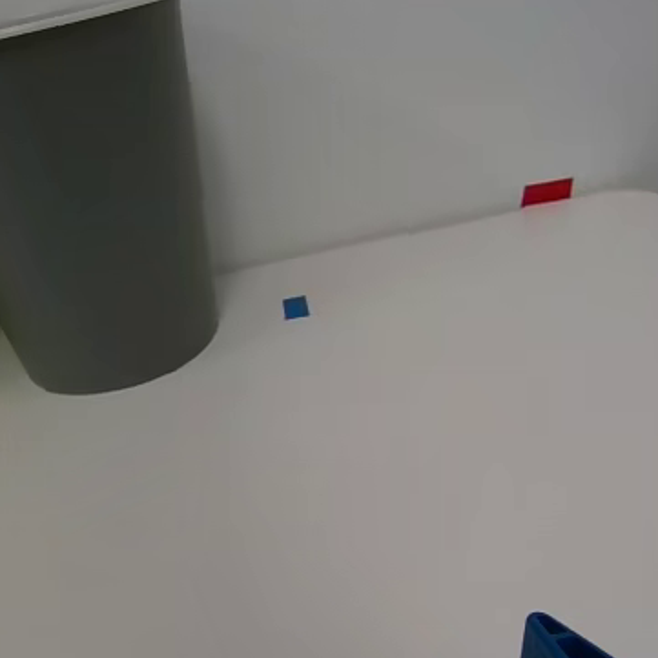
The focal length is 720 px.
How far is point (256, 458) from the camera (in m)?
0.414
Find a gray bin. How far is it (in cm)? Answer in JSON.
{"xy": [79, 192], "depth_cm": 42.4}
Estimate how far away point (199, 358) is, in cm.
52.8
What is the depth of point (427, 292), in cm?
54.6
